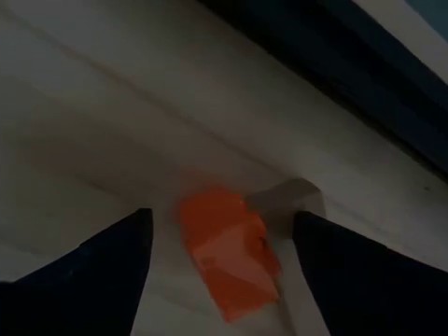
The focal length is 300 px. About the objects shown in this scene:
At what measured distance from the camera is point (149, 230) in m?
0.101

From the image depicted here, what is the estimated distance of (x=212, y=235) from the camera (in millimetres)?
89

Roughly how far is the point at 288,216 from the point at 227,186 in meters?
0.024

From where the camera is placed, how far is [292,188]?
0.113 metres

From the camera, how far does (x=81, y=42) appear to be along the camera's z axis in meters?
0.086

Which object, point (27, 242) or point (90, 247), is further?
point (27, 242)

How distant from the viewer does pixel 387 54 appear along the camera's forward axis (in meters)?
0.100

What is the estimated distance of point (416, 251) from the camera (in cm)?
13.9

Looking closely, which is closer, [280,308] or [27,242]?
[27,242]

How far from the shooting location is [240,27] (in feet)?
0.311

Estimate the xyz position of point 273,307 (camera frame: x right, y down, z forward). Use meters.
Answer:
(0.021, 0.060, 0.131)

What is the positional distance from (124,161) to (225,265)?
0.153 feet

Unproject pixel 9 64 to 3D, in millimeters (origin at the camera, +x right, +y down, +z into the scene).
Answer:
(-63, -31, 83)

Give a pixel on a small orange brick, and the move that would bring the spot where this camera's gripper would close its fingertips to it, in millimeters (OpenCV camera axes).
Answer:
(229, 247), offset (1, 5, -20)

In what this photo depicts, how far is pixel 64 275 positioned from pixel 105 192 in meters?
0.046

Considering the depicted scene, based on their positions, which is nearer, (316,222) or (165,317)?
(316,222)

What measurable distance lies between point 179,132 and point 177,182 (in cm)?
1.8

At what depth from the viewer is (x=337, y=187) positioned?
0.395 feet
